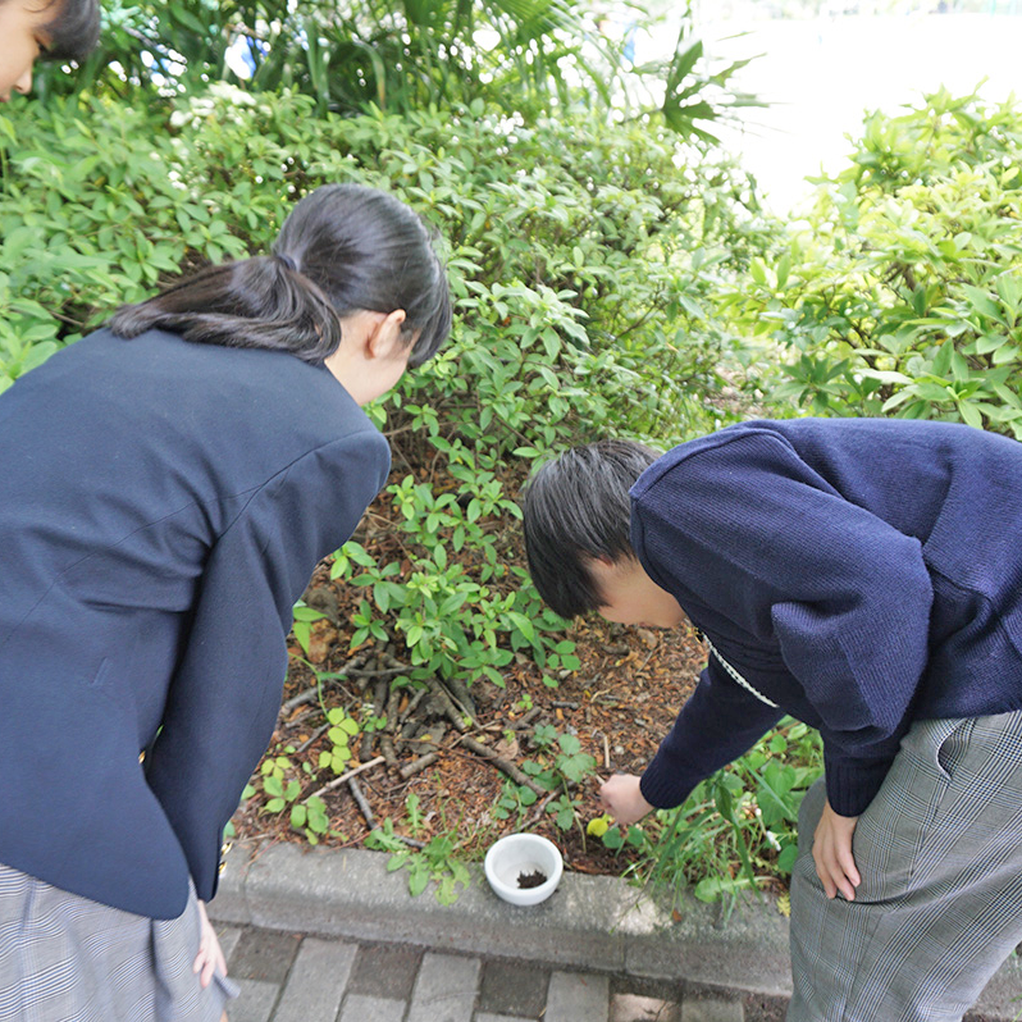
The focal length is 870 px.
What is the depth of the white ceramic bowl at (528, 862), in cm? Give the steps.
Endpoints: (484, 868), (563, 868)
Actual size ≈ 18.5 cm
Apparent size = 563 - 484 = 79 px
Depth = focal length · actual size / apparent size = 870 · 18.5 / 79 = 203.7 cm
